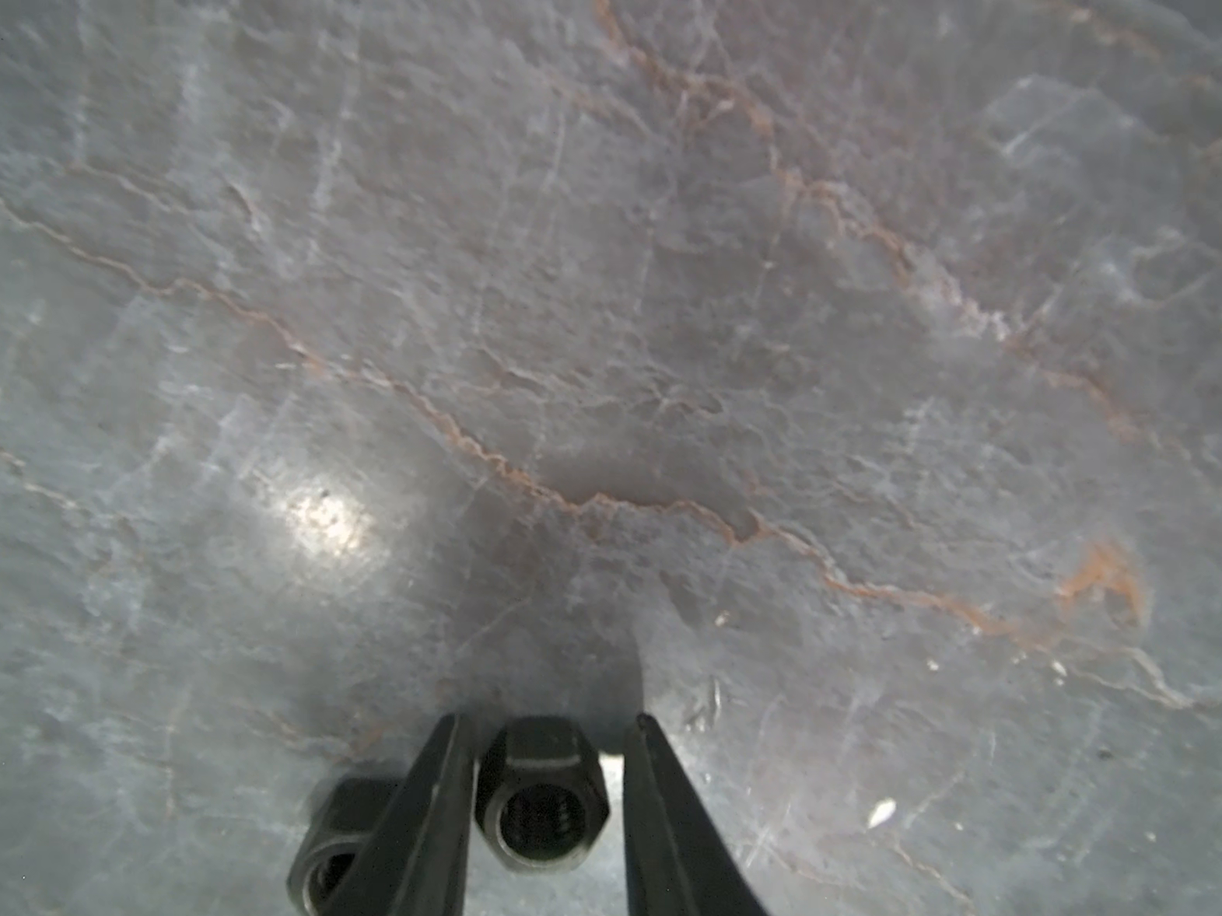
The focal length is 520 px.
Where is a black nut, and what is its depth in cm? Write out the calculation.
Position in the image: (542, 811)
Endpoints: (477, 793), (605, 793)
Size in pixels = 605 - 477 = 128 px
Physical size ≈ 2.2 cm
Depth = focal length × physical size / size in pixels = 520 × 2.2 / 128 = 8.9 cm
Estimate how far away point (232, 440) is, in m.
0.085
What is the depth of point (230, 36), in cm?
7.4
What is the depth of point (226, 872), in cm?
10.0
